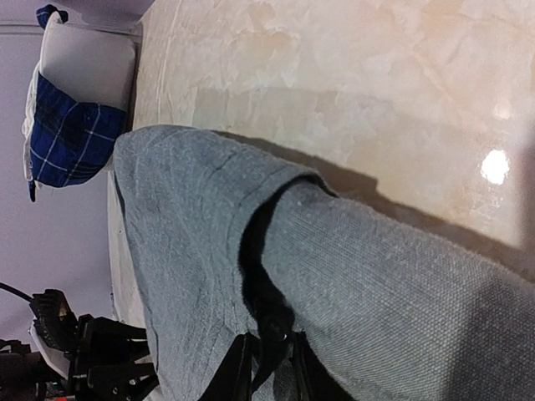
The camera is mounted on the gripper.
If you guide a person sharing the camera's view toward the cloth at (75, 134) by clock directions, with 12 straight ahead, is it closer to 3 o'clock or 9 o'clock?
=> 9 o'clock
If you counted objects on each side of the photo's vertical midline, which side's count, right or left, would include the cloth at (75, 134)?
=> left
